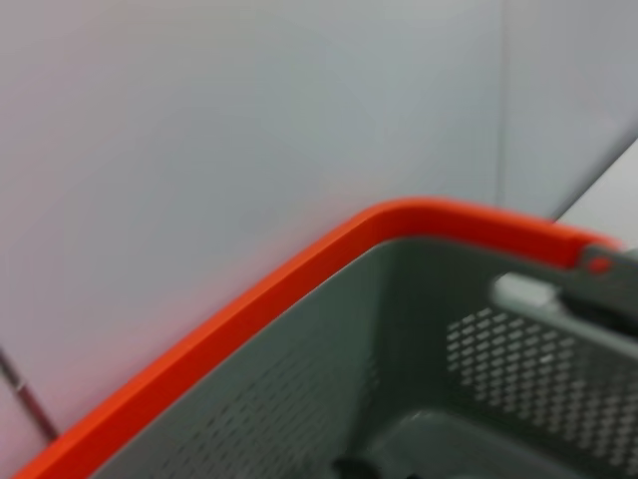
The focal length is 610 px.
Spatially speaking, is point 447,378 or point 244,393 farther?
point 447,378

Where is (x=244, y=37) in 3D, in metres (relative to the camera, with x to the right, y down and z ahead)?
(-0.030, -0.093, 0.276)

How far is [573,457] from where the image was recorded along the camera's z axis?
1.283ft

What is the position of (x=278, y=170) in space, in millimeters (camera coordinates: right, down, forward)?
(-18, -39, 319)

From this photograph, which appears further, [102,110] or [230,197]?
[230,197]

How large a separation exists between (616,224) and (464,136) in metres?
0.252

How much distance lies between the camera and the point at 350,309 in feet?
1.184

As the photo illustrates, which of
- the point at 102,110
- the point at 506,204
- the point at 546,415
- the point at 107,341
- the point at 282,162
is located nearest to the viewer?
the point at 102,110

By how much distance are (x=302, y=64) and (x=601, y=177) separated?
1.588 feet

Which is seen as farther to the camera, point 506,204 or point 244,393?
point 506,204

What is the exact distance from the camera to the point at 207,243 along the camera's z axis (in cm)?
30.0

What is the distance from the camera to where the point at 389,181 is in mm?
395

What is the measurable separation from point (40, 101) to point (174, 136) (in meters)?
0.059

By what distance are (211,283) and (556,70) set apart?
37.5 cm

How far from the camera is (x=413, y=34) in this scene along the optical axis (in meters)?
0.365

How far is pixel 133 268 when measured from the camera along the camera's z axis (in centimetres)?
27.4

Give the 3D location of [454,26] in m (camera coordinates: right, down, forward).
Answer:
(0.091, -0.139, 0.392)

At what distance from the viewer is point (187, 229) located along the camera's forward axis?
289mm

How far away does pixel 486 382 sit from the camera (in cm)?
40.4

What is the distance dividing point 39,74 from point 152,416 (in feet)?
0.497

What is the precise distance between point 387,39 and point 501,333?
189 mm

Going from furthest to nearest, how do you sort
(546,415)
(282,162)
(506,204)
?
(506,204) > (546,415) > (282,162)

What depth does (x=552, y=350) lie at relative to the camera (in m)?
0.359
